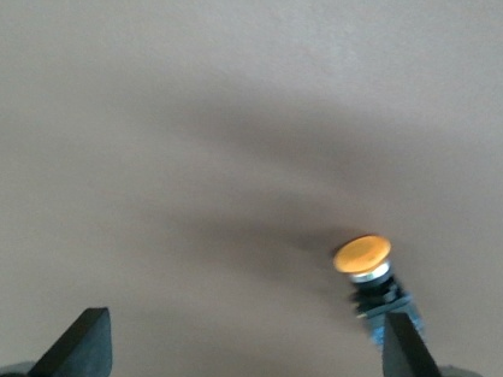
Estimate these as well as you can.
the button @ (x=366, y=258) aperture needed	2.6 cm
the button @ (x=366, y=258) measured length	4.3 cm
